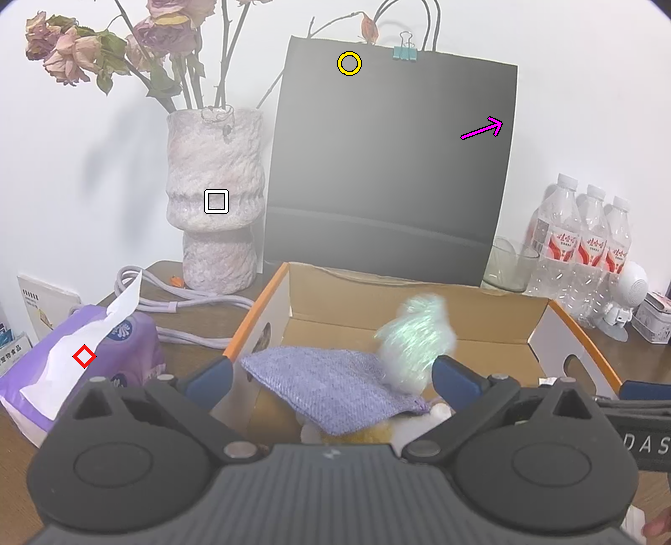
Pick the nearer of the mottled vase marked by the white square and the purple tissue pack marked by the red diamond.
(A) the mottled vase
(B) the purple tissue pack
(B) the purple tissue pack
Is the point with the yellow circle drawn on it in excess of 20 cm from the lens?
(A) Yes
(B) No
(A) Yes
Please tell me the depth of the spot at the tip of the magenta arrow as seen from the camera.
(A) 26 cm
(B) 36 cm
(A) 26 cm
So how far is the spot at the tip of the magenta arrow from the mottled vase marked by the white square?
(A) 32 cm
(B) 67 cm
(A) 32 cm
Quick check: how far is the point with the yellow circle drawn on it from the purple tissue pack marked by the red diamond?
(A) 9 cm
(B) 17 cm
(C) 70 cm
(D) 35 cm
(D) 35 cm
